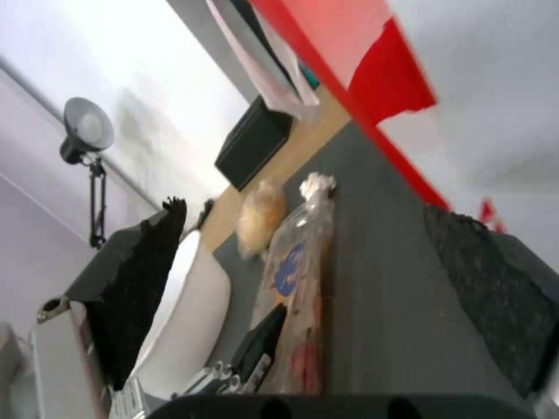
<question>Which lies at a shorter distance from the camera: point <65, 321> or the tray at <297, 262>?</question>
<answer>point <65, 321></answer>
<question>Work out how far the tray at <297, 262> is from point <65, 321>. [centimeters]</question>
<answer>28.2</answer>
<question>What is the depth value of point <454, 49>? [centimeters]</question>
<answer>10.2</answer>
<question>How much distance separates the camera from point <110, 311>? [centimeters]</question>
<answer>7.9</answer>
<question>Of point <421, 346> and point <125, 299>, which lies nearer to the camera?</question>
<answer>point <125, 299></answer>
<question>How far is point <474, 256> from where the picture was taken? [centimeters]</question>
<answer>9.1</answer>
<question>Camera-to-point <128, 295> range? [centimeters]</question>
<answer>8.7</answer>
